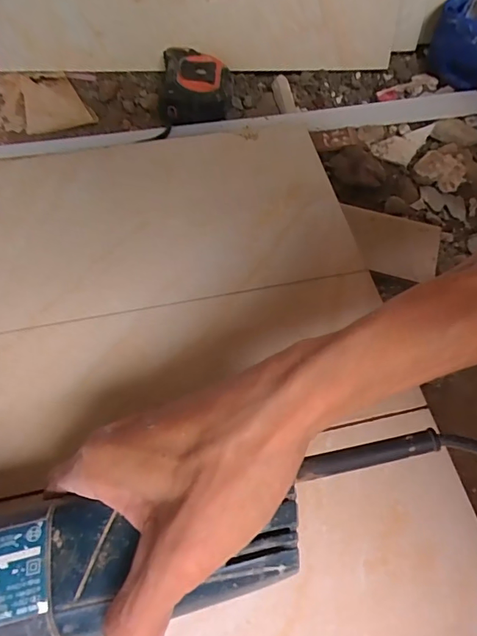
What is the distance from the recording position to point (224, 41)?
22.19 inches

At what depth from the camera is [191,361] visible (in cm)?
31.0

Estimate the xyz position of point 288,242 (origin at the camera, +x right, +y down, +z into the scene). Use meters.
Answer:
(0.043, -0.065, 0.365)

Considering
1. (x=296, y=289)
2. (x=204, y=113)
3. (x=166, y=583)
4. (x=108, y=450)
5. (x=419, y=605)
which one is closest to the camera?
(x=166, y=583)

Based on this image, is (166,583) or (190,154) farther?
(190,154)

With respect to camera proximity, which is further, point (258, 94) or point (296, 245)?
point (258, 94)

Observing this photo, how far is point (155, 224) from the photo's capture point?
1.228 feet

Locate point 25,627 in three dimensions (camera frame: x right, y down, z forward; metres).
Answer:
(-0.086, 0.125, 0.174)

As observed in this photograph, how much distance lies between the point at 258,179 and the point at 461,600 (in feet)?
1.127

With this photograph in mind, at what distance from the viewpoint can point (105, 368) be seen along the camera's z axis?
306 millimetres

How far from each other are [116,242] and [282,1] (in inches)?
15.17

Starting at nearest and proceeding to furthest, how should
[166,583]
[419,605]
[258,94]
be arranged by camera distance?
[166,583]
[419,605]
[258,94]

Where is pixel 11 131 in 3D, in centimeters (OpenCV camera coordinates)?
(-26.4, -21.6, 50.0)

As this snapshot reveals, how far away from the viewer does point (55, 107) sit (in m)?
0.507

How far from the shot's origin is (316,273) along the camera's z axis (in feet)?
1.149

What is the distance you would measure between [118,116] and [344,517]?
487mm

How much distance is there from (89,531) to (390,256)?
1.261ft

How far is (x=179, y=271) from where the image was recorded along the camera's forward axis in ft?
1.143

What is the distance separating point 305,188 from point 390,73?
333 millimetres

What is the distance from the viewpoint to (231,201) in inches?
15.11

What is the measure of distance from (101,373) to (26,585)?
144 millimetres

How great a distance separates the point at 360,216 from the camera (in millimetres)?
470

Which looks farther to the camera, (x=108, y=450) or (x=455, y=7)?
(x=455, y=7)
